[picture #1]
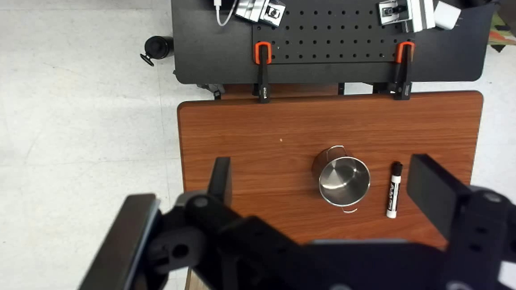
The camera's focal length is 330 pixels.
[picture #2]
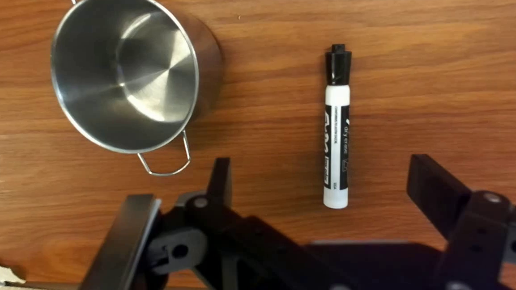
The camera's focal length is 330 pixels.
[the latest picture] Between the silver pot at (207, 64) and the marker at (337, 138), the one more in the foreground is the silver pot.
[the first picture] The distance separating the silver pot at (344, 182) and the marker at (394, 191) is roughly 4.5 inches.
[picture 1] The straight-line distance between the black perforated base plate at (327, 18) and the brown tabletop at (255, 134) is 10.0 inches.
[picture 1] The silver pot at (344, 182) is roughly 4.6 inches across.
